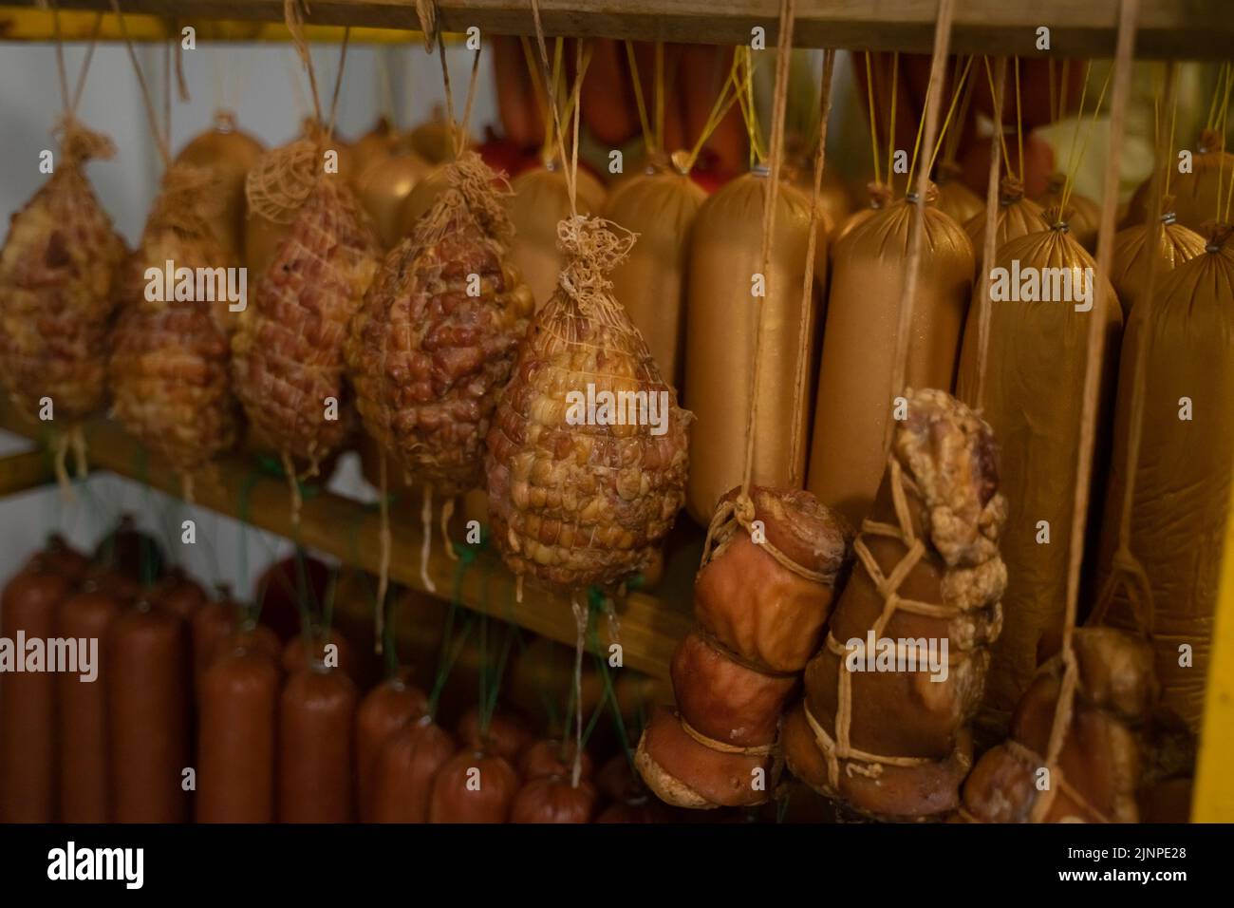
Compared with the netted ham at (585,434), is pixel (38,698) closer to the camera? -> No
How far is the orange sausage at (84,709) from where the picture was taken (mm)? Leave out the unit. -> 1597
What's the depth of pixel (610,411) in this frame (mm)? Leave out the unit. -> 1164
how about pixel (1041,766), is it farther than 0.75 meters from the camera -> Yes
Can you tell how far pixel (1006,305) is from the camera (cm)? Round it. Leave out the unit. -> 113
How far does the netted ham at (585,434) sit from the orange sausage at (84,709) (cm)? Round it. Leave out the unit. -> 65
